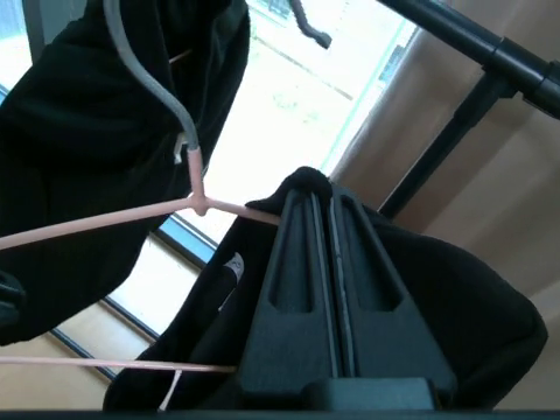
* **the spot at x=464, y=238 depth:** 630 mm
* **distance from the spot at x=160, y=307 to the spot at x=494, y=256:** 1014 mm
* **camera-to-spot at x=421, y=70 distance:** 502 mm
* **larger camera distance the spot at x=160, y=307 or the spot at x=436, y=211:** the spot at x=160, y=307
* **closest to lens, the spot at x=494, y=256 or the spot at x=412, y=67:** the spot at x=412, y=67
